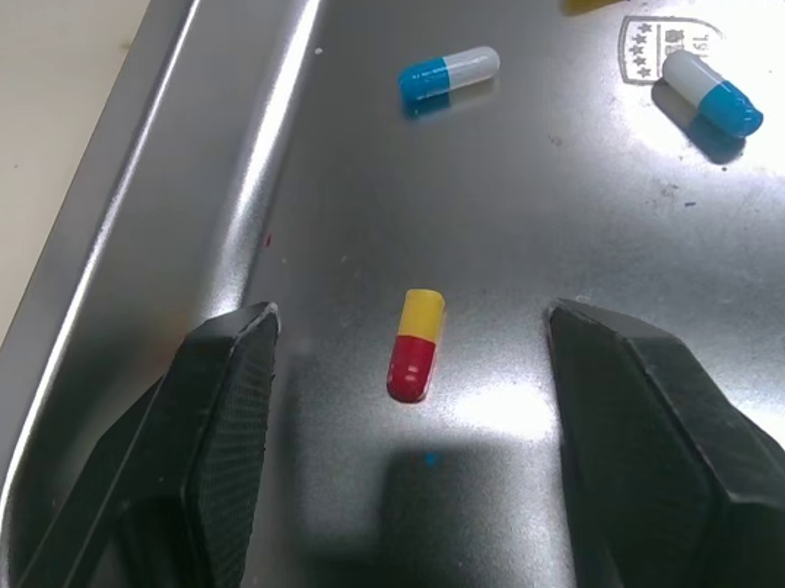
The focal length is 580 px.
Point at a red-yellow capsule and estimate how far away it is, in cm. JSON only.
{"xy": [423, 311], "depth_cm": 10.4}
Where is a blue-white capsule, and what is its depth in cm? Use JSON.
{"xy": [692, 78], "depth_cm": 11.5}
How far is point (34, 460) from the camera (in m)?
0.084
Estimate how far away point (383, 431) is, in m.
0.098
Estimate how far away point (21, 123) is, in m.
0.143
